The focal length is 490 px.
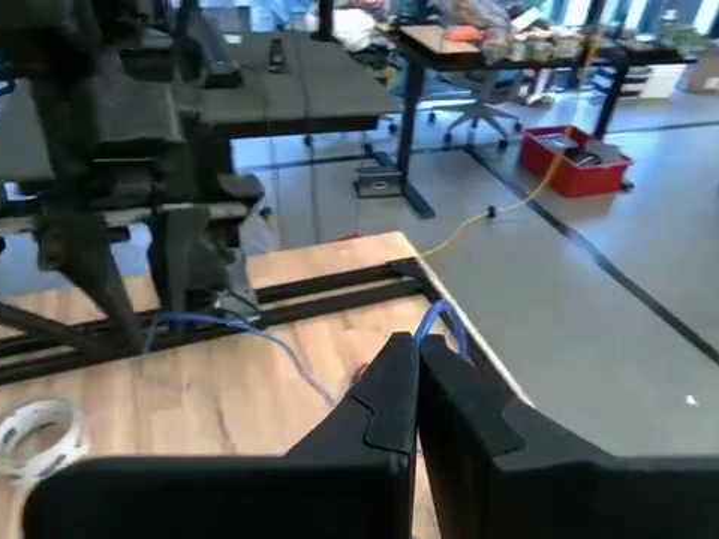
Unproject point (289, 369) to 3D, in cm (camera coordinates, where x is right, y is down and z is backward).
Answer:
(-9.9, 14.3, -69.7)

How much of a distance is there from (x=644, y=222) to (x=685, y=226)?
0.217 m

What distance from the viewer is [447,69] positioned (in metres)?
2.047

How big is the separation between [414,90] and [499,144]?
1006 millimetres

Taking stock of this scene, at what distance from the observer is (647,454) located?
150.4 cm

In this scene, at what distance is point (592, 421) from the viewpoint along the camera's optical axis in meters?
1.589

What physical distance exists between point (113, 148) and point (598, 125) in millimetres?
3367

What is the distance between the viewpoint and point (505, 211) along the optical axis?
261.3 centimetres

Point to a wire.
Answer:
(441, 307)

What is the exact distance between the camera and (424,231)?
241.2 cm

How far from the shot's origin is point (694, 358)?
6.019ft

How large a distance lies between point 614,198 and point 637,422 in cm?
161.9

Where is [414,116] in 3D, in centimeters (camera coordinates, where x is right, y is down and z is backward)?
(29.6, -82.8, -260.4)

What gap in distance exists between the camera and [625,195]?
2.812 meters

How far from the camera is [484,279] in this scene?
7.060 ft

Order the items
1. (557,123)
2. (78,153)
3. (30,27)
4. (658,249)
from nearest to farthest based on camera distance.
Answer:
(30,27) → (78,153) → (658,249) → (557,123)

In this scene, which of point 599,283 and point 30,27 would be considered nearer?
point 30,27

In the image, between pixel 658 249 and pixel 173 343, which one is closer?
pixel 173 343
